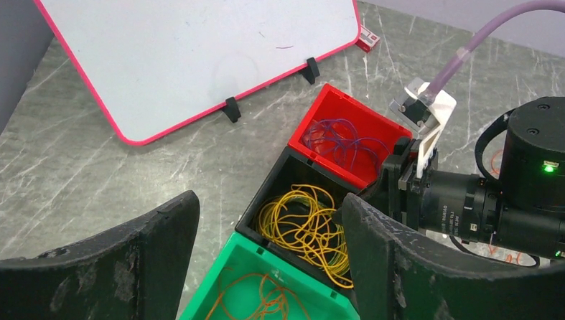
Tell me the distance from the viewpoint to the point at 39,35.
0.443 m
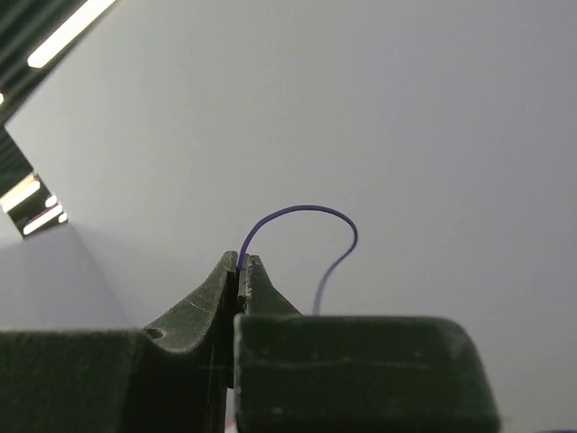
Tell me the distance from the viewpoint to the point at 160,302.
1.035 m
